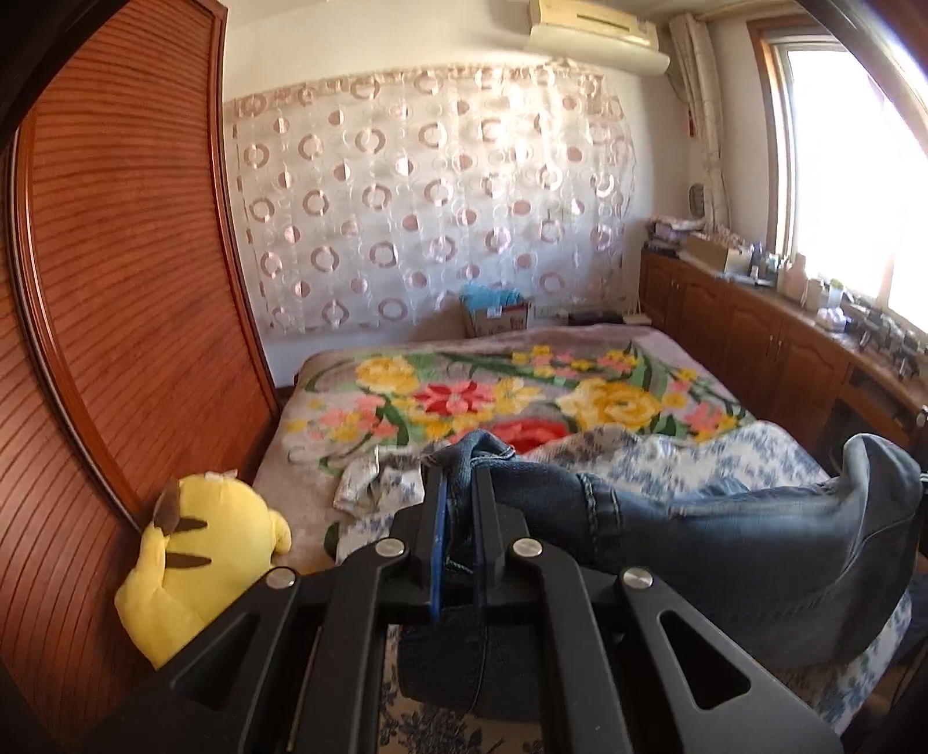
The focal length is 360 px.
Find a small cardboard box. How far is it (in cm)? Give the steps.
Position in the image: (481, 323)
Endpoints: (464, 322), (527, 317)
Size in the image = sqrt((527 - 464)^2 + (322 - 317)^2) = 63 px
Physical size: about 33.7 cm
Depth = focal length * physical size / size in the image = 360 * 33.7 / 63 = 192.6 cm
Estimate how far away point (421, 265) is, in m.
1.854
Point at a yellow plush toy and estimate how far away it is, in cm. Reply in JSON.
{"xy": [210, 540], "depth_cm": 39.7}
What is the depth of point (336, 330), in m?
1.958
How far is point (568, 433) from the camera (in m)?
0.887
